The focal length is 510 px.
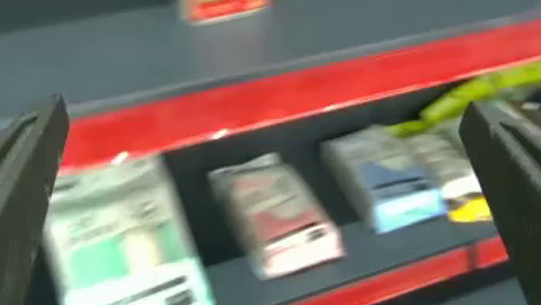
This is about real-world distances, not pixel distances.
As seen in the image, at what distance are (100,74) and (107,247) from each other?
35.4 cm

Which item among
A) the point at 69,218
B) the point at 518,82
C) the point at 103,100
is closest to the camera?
the point at 103,100

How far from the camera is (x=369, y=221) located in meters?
0.833

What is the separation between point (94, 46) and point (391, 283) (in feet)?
1.857

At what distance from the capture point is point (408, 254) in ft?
2.646

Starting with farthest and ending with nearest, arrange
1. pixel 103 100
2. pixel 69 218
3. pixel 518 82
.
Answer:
1. pixel 518 82
2. pixel 69 218
3. pixel 103 100

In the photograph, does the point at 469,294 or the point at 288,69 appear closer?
the point at 288,69

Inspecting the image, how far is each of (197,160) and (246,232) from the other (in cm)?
17.7

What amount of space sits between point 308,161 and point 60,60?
56.8 centimetres

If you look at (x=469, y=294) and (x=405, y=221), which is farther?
(x=469, y=294)

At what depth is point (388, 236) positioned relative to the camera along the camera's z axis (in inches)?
32.46

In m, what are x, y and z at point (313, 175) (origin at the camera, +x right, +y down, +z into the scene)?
(0.073, 0.041, 0.907)

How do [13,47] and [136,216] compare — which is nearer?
[13,47]

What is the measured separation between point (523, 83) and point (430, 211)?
1.086ft

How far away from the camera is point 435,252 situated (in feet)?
2.665

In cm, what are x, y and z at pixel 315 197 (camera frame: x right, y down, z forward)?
(7.3, 7.7, 87.5)

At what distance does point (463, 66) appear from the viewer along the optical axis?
47.9 cm

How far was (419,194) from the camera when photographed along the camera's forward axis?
0.834 metres

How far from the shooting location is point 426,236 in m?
0.829

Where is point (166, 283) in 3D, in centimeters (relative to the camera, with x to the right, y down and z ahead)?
(-14.3, 18.0, 69.4)

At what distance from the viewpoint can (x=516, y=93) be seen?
96.1cm

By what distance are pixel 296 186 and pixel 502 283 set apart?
67.8 centimetres

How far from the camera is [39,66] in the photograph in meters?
0.424
